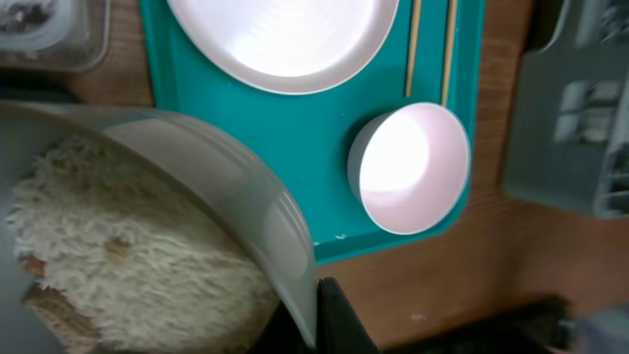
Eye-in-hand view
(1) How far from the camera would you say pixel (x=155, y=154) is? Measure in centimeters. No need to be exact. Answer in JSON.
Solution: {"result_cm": 6}
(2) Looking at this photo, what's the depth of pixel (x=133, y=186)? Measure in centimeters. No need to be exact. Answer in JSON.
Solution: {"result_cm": 10}
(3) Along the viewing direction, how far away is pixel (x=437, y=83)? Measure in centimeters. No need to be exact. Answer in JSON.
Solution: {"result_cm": 33}
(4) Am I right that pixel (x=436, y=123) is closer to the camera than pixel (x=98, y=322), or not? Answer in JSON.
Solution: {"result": false}
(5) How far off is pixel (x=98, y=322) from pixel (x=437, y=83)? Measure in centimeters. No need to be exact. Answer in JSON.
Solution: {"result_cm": 33}
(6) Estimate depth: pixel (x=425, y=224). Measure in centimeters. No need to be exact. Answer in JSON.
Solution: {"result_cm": 31}
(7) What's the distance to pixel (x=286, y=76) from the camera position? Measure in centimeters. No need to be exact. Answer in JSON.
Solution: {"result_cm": 26}
